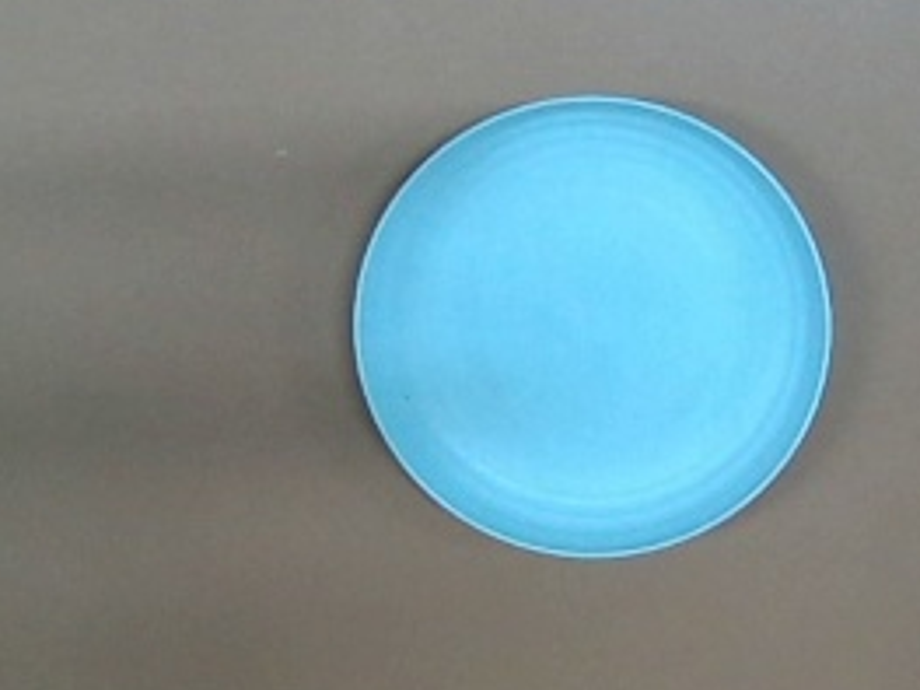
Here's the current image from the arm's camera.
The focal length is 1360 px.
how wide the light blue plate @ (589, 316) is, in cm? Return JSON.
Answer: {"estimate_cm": 20.3}
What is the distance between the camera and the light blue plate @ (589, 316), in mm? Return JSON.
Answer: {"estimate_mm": 585}
